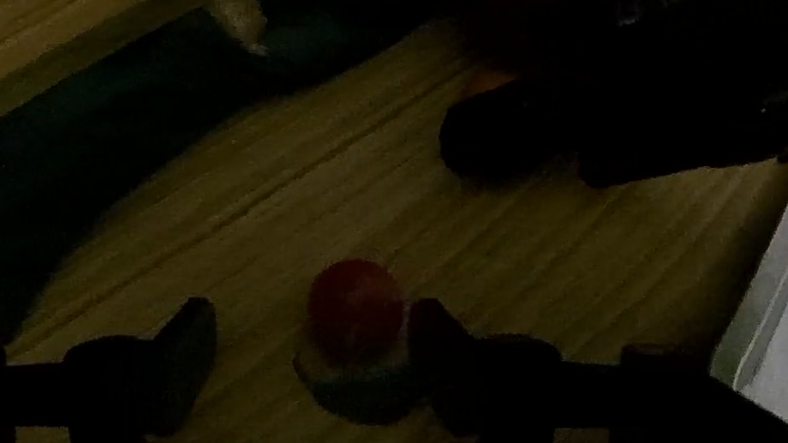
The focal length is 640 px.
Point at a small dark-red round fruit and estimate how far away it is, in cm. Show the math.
Location: (356, 308)
Edges: (356, 259), (356, 362)
Size in pixels = 362 - 259 = 103 px
Actual size ≈ 2.7 cm
Depth = focal length × actual size / size in pixels = 640 × 2.7 / 103 = 16.8 cm
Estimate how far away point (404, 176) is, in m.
0.20
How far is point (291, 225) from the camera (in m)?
0.19
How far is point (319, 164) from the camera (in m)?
0.20
